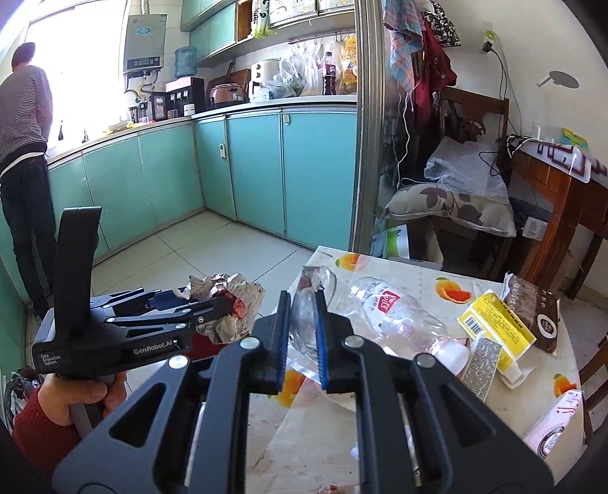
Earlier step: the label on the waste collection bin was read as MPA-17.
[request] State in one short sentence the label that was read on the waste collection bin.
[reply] The bin's label was read as MPA-17.
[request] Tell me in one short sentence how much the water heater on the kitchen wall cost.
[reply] The photo can't show what the water heater cost.
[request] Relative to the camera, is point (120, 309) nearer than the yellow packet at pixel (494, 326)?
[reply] yes
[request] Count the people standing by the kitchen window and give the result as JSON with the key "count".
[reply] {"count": 1}
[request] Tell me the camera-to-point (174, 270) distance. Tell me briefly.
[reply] Looks like 110.7 cm.
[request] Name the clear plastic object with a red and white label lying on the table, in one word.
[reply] Bottle
